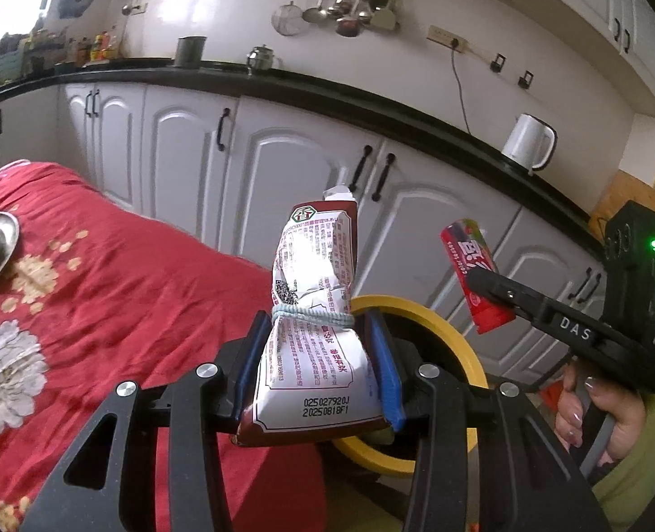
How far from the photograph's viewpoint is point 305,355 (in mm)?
87

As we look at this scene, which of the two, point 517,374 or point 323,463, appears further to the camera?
point 517,374

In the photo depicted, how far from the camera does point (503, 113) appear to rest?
874mm

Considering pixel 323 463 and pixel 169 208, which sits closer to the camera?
pixel 323 463

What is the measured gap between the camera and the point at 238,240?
87.8cm

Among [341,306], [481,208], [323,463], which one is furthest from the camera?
[481,208]

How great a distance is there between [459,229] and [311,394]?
0.182 meters

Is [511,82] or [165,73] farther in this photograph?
[511,82]

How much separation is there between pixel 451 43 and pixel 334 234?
122.5 centimetres

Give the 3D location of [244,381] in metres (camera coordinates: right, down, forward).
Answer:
(-0.025, 0.036, 0.077)

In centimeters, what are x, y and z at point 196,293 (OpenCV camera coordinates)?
(-12.8, 2.8, 25.1)

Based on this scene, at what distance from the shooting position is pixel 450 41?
2.552ft

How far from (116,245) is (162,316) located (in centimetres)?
11.5

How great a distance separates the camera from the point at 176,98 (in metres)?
0.651

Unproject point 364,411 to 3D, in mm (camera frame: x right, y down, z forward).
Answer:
(13, 48, 83)

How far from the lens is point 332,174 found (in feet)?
2.232

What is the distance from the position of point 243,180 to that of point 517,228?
78.0 centimetres

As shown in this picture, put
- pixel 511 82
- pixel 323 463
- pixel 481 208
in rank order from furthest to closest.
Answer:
pixel 511 82, pixel 481 208, pixel 323 463

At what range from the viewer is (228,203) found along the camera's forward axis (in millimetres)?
811

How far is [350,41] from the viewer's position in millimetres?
893

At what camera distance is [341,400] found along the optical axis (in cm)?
8.0

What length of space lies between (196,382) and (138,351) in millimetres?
168

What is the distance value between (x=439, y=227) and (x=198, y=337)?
2.080ft
